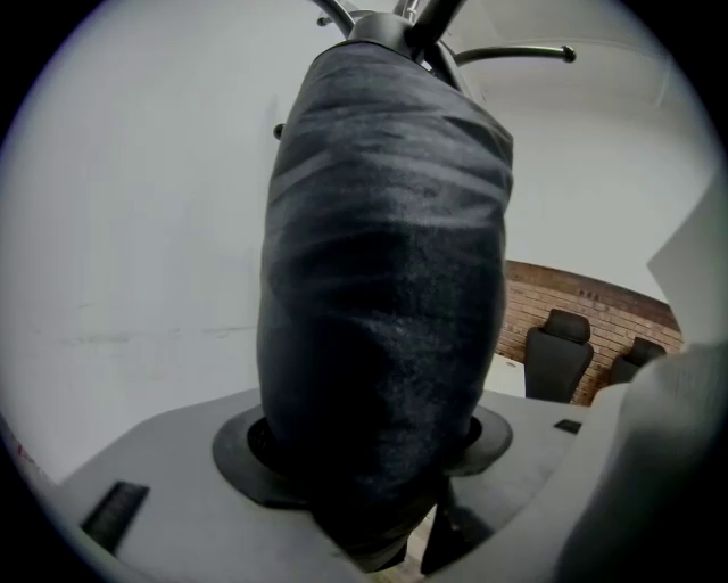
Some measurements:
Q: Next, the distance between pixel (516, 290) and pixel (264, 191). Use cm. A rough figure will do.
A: Around 168 cm
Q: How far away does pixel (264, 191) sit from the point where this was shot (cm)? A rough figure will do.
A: Around 31 cm
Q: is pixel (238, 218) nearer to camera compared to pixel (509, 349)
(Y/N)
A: Y
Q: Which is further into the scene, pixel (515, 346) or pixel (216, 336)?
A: Pixel (515, 346)
